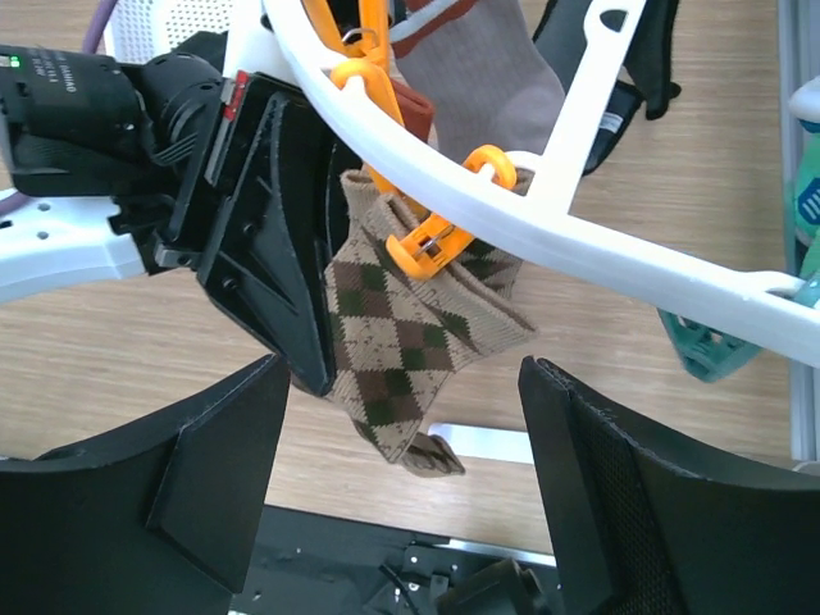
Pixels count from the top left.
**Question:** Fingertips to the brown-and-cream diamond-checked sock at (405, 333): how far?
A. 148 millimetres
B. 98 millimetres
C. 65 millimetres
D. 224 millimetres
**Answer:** C

